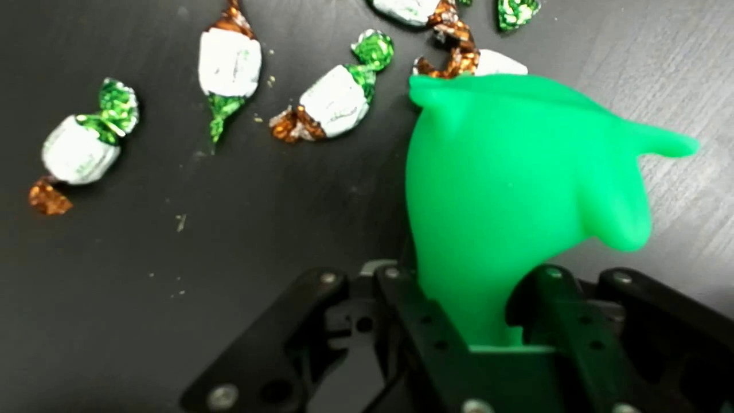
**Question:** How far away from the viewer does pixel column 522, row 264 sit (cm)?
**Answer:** approx. 12 cm

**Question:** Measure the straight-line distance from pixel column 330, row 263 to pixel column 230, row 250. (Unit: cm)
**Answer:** approx. 5 cm

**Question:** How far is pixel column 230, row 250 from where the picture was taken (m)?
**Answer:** approx. 0.19 m

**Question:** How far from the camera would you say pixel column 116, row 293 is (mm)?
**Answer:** approx. 191 mm

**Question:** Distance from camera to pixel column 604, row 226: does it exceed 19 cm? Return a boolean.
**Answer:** false

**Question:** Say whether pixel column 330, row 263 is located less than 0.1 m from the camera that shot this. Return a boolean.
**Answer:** false

